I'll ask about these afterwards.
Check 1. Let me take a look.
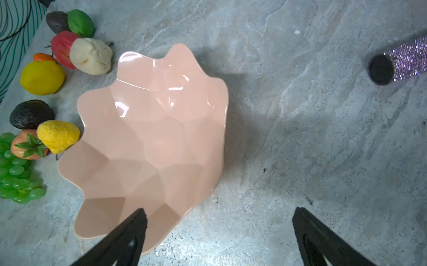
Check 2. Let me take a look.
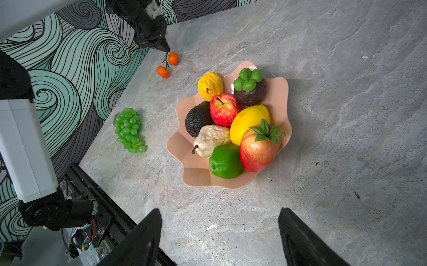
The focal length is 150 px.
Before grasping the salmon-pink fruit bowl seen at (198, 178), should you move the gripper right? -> Nope
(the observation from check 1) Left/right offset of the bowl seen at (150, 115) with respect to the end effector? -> Left 11.7 centimeters
